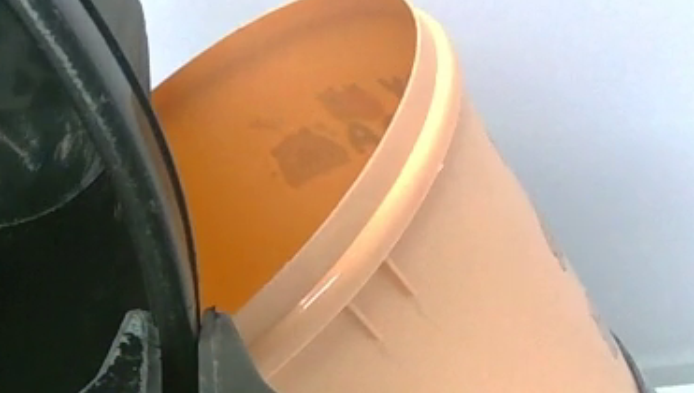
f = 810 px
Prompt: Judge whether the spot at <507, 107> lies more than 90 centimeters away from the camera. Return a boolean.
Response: False

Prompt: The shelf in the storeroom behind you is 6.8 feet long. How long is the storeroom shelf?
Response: The storeroom shelf is 6.8 feet long.

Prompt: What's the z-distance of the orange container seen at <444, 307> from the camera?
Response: Somewhere near 28 centimeters.

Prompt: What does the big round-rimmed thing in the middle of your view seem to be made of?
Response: It seems to be made of plastic.

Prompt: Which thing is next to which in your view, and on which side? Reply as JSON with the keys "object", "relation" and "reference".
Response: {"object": "black object with a curved rim", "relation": "next to, on the left of", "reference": "orange bucket"}

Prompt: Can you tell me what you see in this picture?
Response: A tilted, open orange bucket with dark patches visible on its inside wall stands beside a scuffed black object with a curved edge, against a pale background.

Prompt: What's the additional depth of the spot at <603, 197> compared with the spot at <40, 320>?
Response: It's 40 centimeters farther away.

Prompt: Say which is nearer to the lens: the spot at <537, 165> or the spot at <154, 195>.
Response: It looks like the spot at <154, 195> is nearer.

